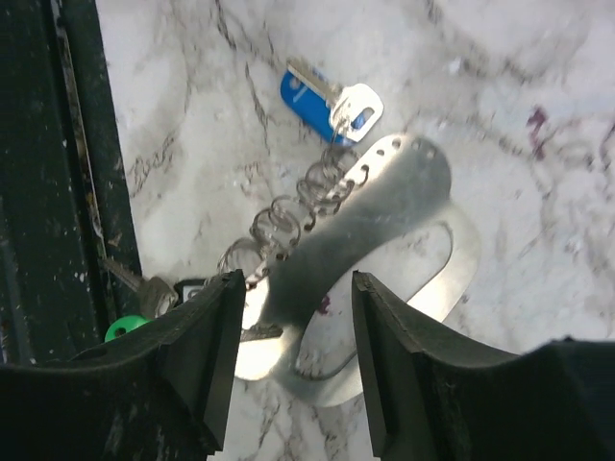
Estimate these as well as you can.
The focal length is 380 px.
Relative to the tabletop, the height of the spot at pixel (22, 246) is 0 mm.
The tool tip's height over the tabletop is 41 mm.
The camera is 188 mm above the tabletop.
